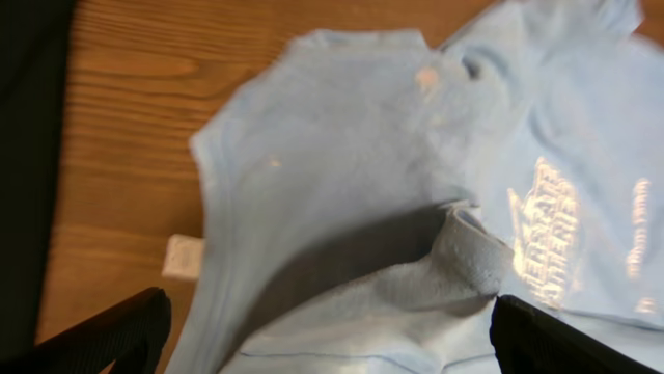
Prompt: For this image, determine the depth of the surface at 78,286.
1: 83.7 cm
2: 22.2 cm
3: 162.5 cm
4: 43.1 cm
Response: 2

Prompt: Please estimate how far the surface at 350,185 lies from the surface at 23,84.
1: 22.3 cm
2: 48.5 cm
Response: 1

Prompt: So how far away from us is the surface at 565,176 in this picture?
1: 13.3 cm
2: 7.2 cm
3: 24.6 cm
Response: 3

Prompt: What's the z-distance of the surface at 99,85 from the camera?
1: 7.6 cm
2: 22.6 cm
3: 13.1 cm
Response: 2

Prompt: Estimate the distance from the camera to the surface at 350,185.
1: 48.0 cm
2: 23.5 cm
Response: 2

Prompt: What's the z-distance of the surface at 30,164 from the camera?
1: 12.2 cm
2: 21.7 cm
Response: 2

